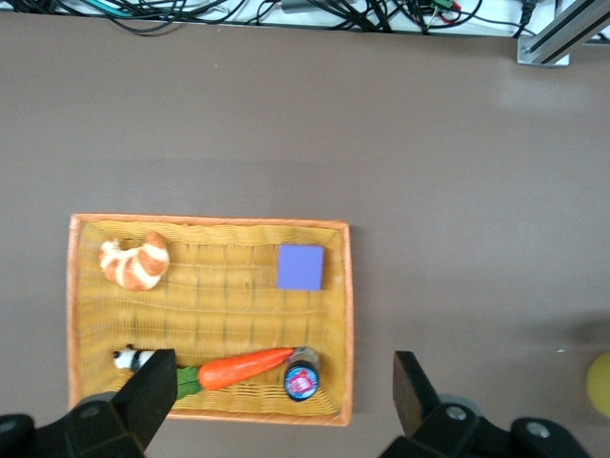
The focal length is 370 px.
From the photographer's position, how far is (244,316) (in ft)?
1.869

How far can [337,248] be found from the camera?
528mm

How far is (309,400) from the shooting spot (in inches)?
20.91

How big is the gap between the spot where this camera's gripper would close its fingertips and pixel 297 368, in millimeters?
341

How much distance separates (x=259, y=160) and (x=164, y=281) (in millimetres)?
241

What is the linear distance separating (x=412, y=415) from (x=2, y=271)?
0.693m

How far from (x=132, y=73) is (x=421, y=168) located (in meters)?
0.485

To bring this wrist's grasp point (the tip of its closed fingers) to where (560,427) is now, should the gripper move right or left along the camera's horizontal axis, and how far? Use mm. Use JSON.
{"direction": "right", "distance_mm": 76}

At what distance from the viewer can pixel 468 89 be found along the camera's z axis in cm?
58.5

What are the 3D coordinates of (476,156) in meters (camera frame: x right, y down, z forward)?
(0.266, -0.122, 0.581)

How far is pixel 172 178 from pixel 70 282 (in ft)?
0.682

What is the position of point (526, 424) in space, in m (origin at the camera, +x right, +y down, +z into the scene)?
(0.058, 0.051, 0.098)

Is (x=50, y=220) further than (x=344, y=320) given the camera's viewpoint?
Yes

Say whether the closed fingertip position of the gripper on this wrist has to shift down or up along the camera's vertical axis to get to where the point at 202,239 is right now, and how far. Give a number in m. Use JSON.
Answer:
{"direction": "up", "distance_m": 0.052}

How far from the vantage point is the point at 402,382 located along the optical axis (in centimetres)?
13.3

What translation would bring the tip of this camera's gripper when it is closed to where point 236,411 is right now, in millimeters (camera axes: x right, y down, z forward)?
(-90, 189, 353)

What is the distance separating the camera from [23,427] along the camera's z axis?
0.100 meters

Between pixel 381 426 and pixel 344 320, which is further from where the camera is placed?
pixel 381 426

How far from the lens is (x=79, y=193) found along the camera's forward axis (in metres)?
0.583

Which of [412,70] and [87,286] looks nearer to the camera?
[87,286]

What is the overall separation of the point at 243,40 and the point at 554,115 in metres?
0.510

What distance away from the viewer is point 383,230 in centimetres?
57.9

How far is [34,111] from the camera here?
587 millimetres

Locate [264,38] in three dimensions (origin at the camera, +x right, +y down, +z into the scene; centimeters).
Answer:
(-7.0, -31.1, 58.8)

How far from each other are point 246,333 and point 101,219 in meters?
0.269
